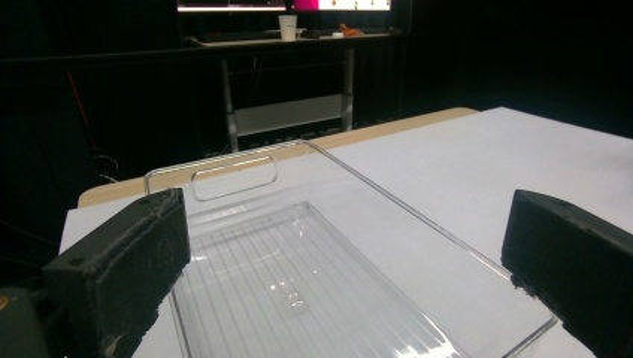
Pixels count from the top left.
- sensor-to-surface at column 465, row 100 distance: 126.7 cm
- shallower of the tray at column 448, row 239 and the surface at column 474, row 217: The tray at column 448, row 239
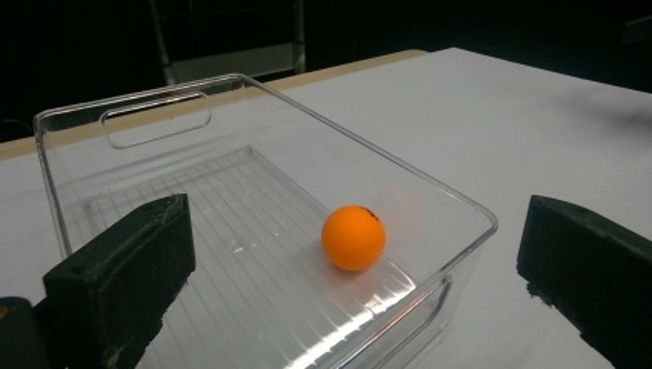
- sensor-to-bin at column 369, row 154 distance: 20.7 cm
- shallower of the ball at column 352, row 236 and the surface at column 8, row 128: The ball at column 352, row 236
